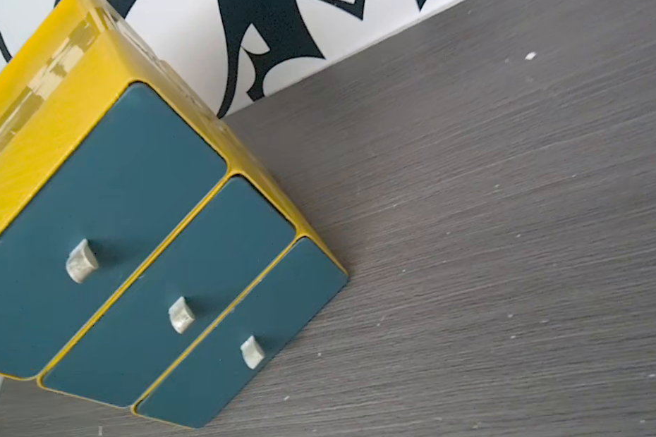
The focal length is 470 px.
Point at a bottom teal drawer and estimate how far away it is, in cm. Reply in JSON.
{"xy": [305, 278], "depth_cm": 37.4}
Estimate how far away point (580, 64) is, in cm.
38.0
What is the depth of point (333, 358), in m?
0.386
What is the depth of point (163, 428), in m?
0.459
